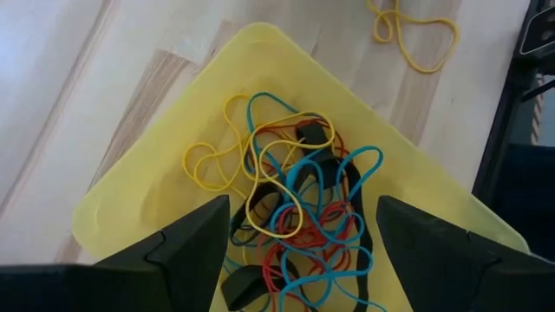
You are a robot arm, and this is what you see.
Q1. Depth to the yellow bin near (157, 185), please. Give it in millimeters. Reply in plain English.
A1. From the lens, the yellow bin near (157, 185) is about 238 millimeters away.

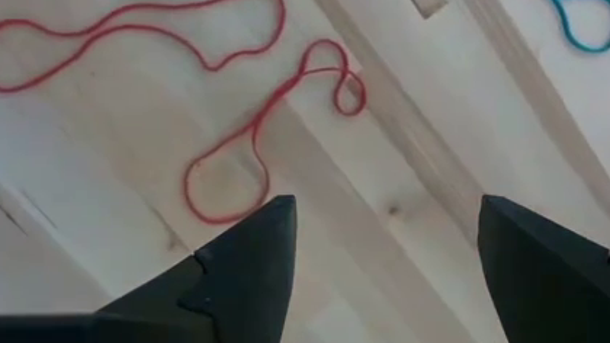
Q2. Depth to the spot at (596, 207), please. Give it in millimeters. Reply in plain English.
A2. From the lens, the spot at (596, 207) is about 285 millimeters away.

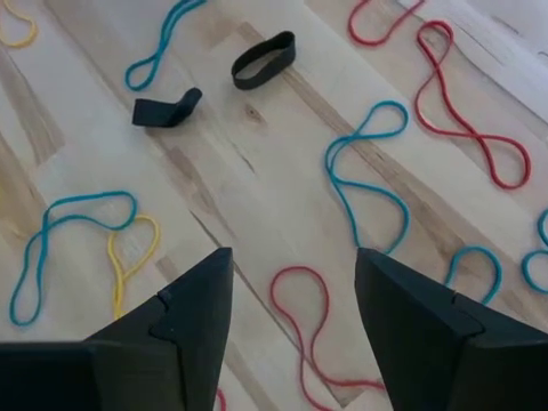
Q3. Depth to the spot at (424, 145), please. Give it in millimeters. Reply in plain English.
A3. From the lens, the spot at (424, 145) is about 267 millimeters away.

